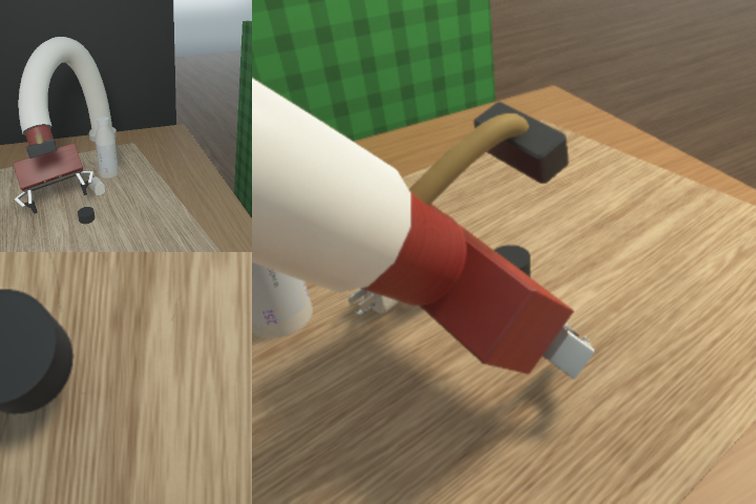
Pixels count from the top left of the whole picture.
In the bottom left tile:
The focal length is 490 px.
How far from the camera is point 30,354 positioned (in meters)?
0.143

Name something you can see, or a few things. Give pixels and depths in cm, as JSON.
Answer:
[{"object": "cap", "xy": [5, 352], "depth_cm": 14.5}]

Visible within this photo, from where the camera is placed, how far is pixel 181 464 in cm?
14.7

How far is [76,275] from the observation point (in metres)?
0.168

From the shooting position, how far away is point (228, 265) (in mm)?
159

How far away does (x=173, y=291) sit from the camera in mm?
160

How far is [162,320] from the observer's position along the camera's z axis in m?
0.159
